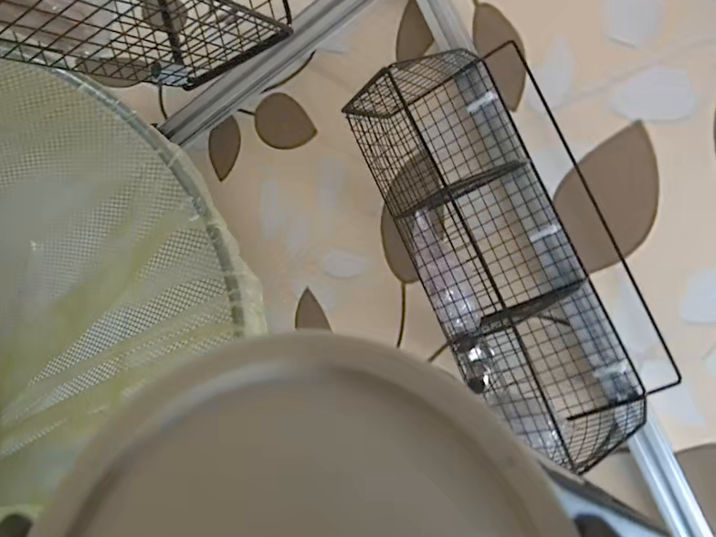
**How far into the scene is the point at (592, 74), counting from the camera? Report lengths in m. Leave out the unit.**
0.624

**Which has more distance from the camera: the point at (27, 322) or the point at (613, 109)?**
point at (613, 109)

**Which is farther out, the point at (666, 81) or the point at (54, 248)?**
point at (666, 81)

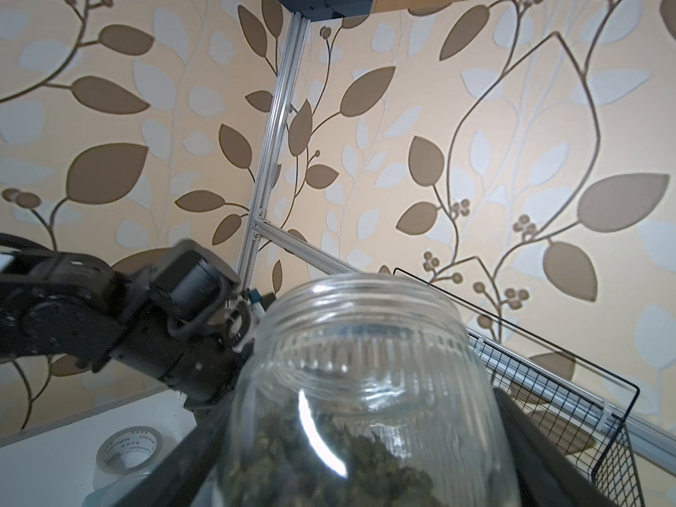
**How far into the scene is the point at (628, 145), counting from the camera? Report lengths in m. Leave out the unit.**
0.353

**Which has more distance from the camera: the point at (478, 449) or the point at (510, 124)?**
point at (510, 124)

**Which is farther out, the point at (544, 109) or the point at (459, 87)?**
point at (459, 87)

